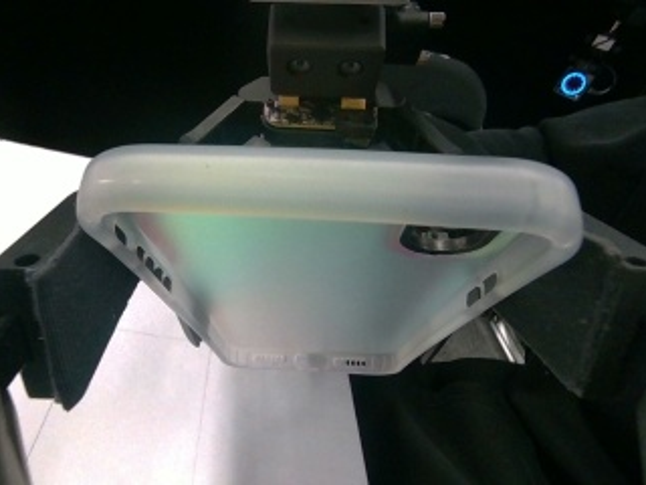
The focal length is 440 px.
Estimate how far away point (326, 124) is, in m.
0.185
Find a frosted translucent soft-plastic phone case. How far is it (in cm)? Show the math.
Pixel: (253, 229)
Opposite edges: (116, 255), (556, 266)
Span in the image = √((556 − 116)² + (266 − 255)²) = 440 px
Actual span ≈ 7.8 cm
Distance = focal length × actual span / span in the image = 440 × 7.8 / 440 = 7.8 cm
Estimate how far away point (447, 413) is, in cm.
35.1
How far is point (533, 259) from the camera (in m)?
0.074
